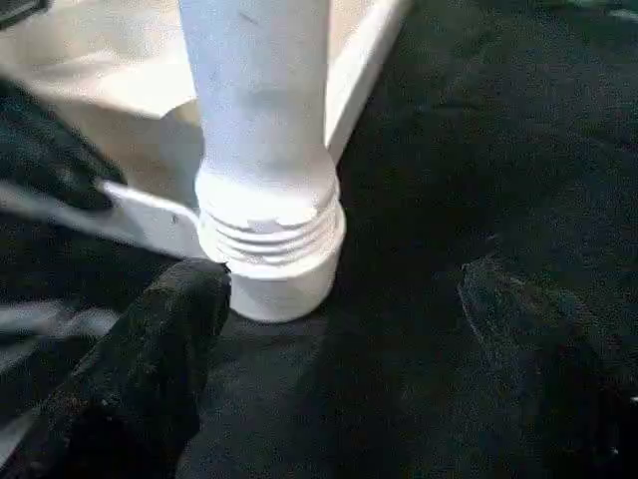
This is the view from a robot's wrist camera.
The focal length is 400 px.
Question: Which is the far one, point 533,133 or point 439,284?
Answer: Point 533,133 sits farther back.

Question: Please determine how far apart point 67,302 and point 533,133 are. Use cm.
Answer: It comes to 32.0 cm.

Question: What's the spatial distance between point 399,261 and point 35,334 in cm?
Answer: Best guess: 18.1 cm.

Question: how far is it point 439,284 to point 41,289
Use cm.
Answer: About 20.2 cm.

